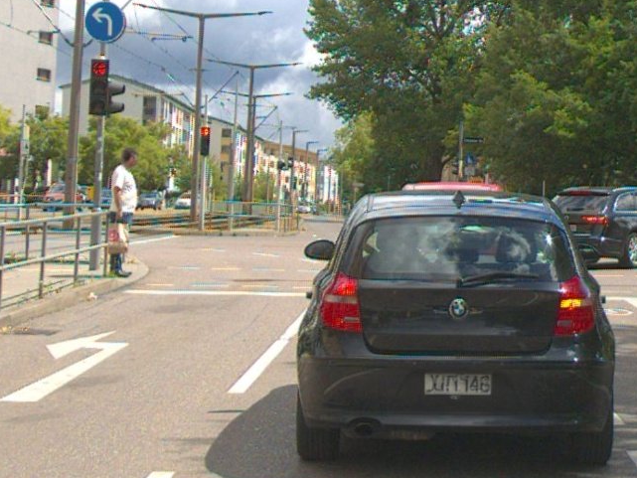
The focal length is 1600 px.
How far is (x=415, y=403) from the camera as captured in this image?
7739 mm

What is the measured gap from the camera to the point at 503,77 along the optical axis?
68.0 metres

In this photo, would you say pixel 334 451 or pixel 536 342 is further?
pixel 334 451

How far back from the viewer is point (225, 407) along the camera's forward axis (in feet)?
35.0

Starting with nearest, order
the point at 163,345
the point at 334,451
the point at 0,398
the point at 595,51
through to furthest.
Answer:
the point at 334,451
the point at 0,398
the point at 163,345
the point at 595,51

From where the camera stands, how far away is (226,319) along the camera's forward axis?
56.4 ft

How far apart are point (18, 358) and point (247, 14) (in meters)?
65.7

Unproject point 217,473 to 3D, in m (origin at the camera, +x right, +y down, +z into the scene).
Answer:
(-0.51, 1.14, 8.38)

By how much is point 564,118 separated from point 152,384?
47.9m

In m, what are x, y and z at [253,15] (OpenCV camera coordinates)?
(-3.12, -10.36, 78.24)

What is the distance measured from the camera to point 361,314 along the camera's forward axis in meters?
8.02

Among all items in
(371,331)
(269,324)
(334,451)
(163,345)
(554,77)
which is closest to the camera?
(371,331)

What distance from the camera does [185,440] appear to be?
941 cm

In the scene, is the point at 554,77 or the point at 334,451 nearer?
the point at 334,451

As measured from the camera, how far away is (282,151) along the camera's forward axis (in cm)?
6182

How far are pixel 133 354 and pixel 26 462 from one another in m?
5.10

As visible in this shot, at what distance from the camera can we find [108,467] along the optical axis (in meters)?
8.60

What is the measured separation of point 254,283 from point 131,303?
3.84 metres

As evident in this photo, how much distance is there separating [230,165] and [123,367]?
4507cm

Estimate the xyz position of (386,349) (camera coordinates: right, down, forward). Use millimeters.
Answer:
(330, 505, 7782)

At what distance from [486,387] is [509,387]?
11cm

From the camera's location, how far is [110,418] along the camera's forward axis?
1032 cm

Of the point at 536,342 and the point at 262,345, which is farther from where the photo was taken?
the point at 262,345
